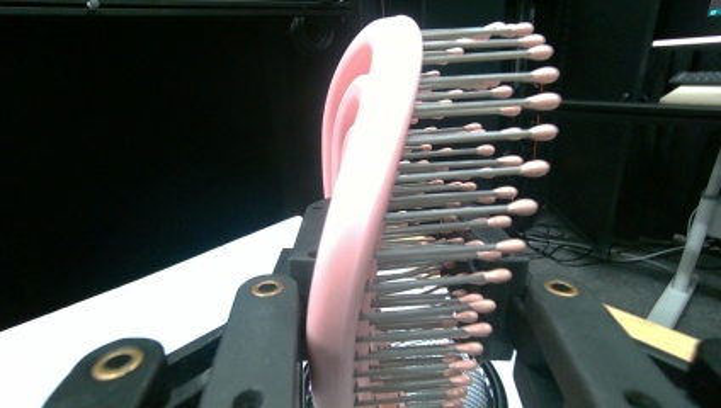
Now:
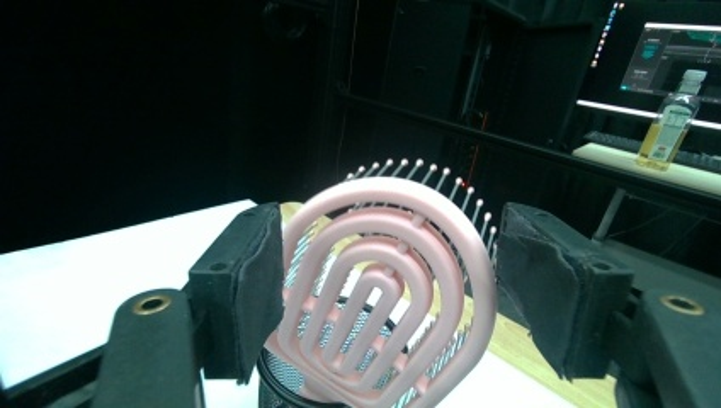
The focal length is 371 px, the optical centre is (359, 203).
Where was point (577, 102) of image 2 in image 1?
[653, 45]
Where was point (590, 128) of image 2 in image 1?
[675, 70]
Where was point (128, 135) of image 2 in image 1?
[184, 173]
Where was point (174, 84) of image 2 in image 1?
[218, 116]
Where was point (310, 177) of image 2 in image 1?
hidden
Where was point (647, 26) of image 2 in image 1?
out of view
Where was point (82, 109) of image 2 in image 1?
[140, 157]
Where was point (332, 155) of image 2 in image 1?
hidden
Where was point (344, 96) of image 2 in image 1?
hidden
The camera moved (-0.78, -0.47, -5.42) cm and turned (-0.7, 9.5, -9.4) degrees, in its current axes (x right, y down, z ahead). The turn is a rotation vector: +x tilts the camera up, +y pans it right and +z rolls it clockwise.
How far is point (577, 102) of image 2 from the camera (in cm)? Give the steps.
Match in image 1: (653, 45)
Lens distortion: small
Without the rotation = (653, 45) rotated by (0.7, -9.5, 9.4) degrees = (584, 98)
Parallax in x = 584 - 577 = 7 px, too small to triangulate
Depth by eye ≈ 131.0 cm
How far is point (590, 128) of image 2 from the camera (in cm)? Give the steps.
Match in image 1: (675, 70)
Lens distortion: small
Without the rotation = (675, 70) rotated by (0.7, -9.5, 9.4) degrees = (597, 123)
Parallax in x = 597 - 590 = 7 px, too small to triangulate
Depth by eye ≈ 141.7 cm
